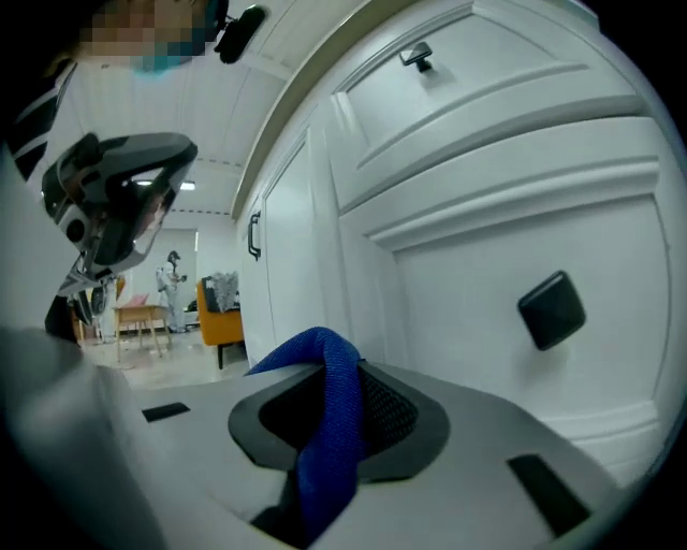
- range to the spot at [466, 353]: 8.4 centimeters
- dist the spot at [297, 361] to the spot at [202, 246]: 447.7 centimeters
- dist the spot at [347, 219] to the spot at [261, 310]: 34.8 centimeters
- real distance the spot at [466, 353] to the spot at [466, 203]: 9.3 centimeters
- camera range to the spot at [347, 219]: 14.7 centimeters
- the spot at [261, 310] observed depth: 38.8 centimeters
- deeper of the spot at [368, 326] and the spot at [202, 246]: the spot at [202, 246]
